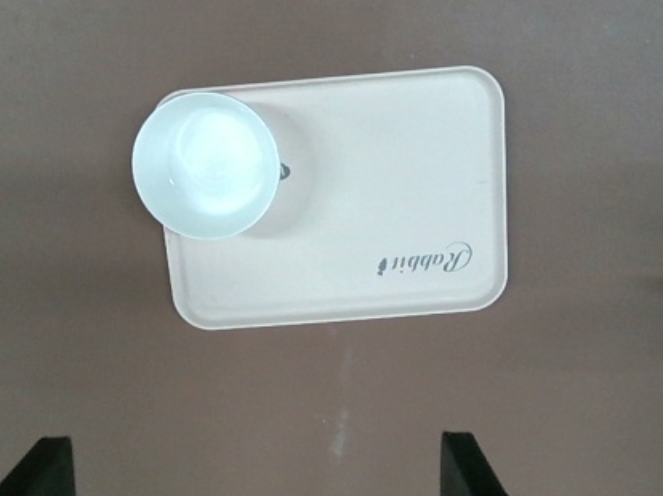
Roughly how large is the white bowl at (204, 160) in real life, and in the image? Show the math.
True size ≈ 11.8 cm
Edge pixels: (206, 93), (206, 239)
Size in the image = 239 − 93 = 146 px
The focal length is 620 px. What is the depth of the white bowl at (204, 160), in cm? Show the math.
Depth = focal length × true size / size in the image = 620 × 11.8 / 146 = 50.1 cm
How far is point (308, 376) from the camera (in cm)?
59.1
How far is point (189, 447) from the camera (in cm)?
60.9
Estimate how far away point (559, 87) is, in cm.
53.3
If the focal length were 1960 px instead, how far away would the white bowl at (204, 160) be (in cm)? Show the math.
Depth = focal length × true size / size in the image = 1960 × 11.8 / 146 = 158.4 cm
